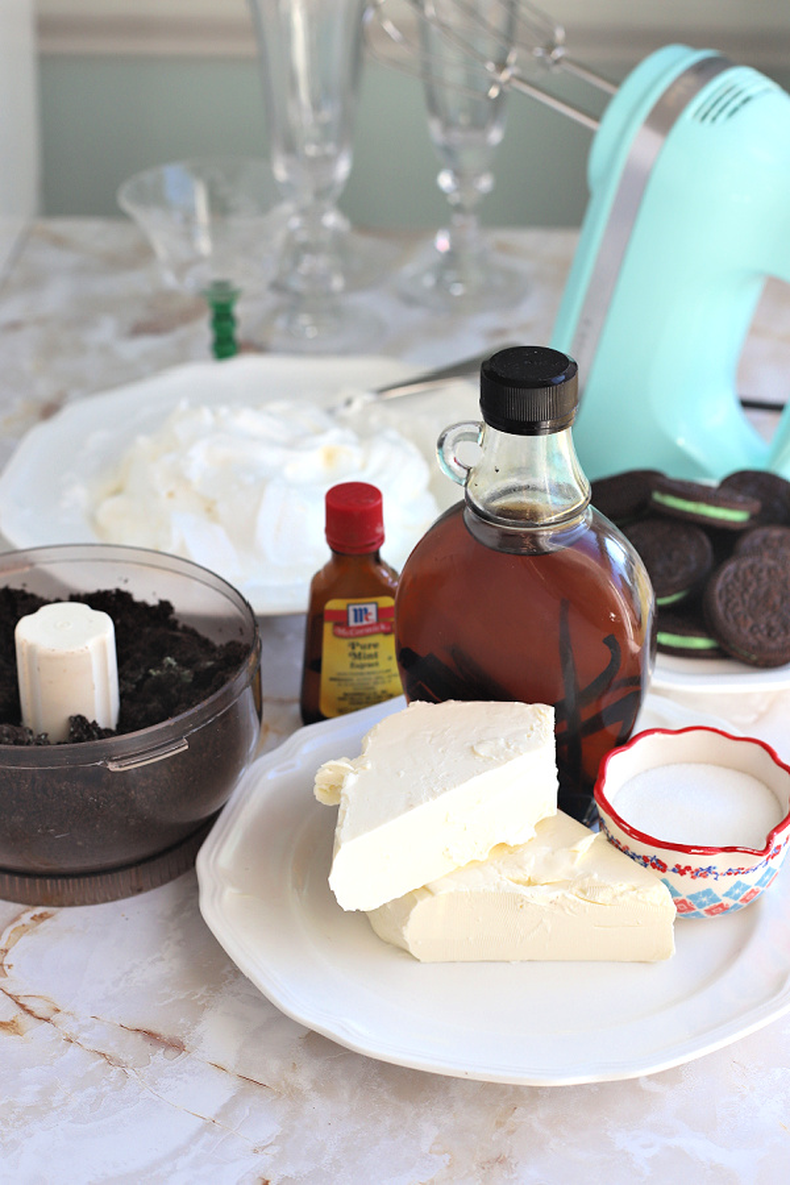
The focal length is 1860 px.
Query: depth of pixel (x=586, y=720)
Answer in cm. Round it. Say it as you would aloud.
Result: sixty-eight centimetres
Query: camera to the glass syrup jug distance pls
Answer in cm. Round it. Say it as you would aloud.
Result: sixty-six centimetres
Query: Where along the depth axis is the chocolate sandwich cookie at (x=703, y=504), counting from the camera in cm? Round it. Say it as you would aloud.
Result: eighty-four centimetres
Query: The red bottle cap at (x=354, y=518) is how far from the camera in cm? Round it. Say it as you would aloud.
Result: seventy-three centimetres
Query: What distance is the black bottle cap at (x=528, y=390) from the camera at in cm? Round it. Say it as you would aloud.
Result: sixty-two centimetres
